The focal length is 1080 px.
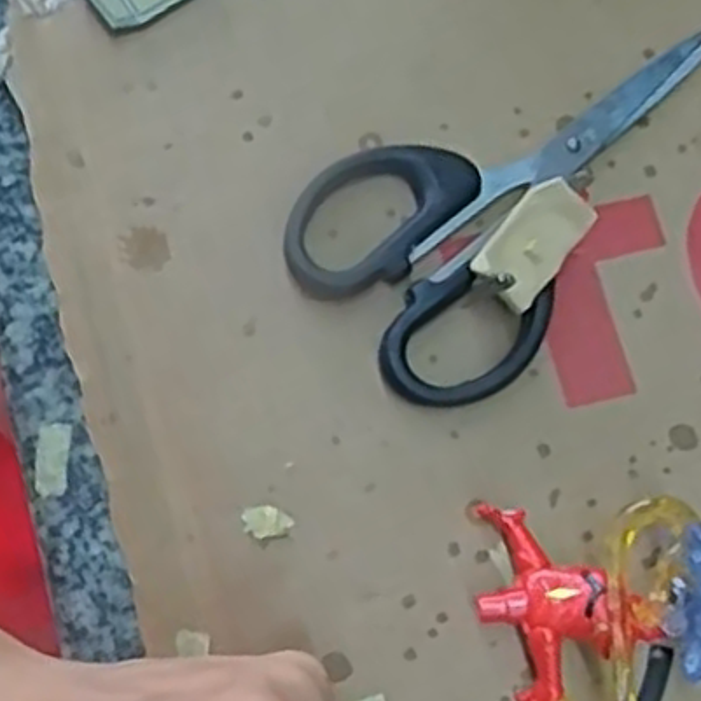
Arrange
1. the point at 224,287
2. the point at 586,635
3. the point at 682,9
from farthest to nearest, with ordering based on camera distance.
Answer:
1. the point at 682,9
2. the point at 224,287
3. the point at 586,635

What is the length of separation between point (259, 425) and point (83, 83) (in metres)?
0.103

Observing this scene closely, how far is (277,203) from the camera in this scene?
281 mm

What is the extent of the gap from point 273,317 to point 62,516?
7.2cm

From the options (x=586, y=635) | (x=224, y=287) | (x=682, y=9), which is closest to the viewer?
(x=586, y=635)

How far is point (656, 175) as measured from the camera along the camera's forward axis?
0.963 ft

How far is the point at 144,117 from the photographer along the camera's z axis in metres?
0.284

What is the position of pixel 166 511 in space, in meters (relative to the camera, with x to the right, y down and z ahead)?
(-0.044, 0.039, 0.256)

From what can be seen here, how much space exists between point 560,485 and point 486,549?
0.025 meters

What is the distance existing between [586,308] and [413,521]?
0.070m

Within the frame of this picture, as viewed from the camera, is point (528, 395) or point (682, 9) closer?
point (528, 395)

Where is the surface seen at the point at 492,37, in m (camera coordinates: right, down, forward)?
(0.037, -0.082, 0.298)

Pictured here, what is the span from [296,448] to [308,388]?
0.015 m

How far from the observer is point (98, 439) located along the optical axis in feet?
0.855

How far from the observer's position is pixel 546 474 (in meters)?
0.267

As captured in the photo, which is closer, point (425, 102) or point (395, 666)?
point (395, 666)

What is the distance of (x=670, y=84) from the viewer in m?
0.301

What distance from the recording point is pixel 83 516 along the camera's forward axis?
0.263 metres

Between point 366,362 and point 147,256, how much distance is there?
0.061 m

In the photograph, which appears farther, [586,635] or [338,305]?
[338,305]

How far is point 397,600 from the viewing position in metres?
0.254

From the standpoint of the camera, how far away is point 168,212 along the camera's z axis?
10.94 inches

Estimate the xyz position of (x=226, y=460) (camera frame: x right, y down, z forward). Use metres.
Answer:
(-0.030, 0.027, 0.260)
